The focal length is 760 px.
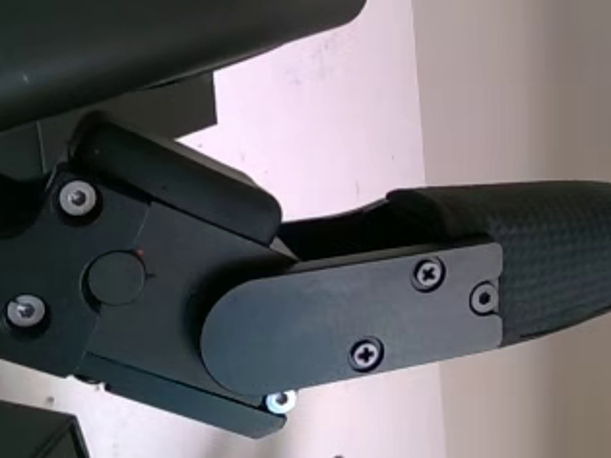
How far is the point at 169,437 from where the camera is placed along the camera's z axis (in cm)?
22.8

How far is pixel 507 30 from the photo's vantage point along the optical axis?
0.386 m

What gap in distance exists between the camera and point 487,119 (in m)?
0.413

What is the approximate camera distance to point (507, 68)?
0.395 metres

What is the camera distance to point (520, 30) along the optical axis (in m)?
0.382
